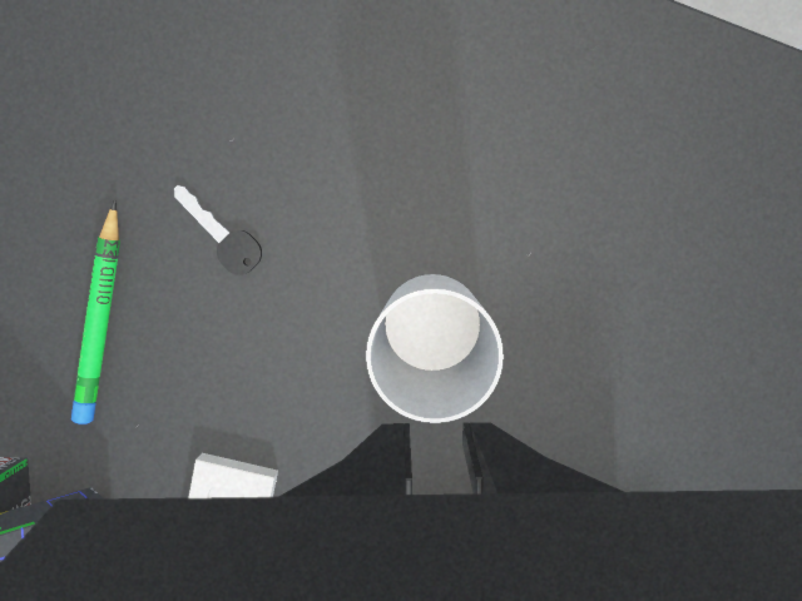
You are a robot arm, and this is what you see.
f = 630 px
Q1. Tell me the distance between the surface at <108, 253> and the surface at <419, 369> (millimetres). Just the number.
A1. 159

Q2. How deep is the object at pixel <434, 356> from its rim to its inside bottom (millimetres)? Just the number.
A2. 70

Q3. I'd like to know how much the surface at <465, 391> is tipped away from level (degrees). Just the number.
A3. 89

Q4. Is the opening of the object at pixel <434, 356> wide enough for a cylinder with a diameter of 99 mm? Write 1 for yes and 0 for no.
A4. 0

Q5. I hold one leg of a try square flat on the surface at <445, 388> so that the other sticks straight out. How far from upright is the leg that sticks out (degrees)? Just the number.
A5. 89

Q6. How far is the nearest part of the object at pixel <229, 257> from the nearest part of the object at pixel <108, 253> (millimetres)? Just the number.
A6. 28

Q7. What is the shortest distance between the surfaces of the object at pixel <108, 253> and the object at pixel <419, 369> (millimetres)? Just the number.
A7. 132

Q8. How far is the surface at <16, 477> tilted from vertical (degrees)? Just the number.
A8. 0

